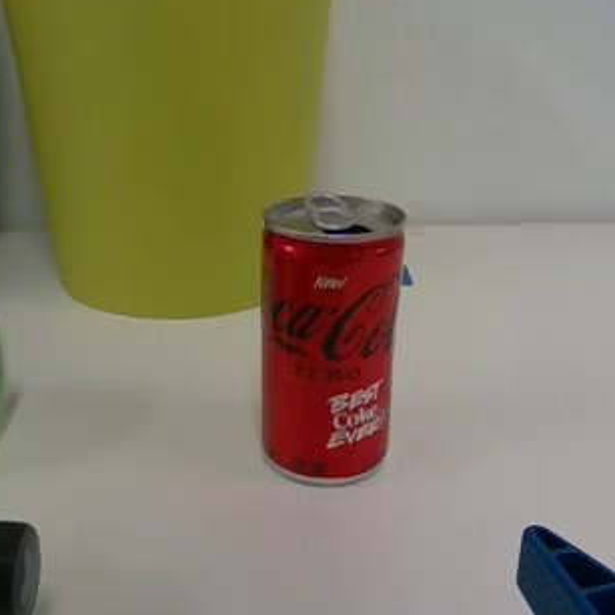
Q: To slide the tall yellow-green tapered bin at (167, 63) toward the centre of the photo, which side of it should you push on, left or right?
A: left
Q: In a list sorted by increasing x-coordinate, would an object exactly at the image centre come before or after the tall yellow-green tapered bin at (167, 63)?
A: after
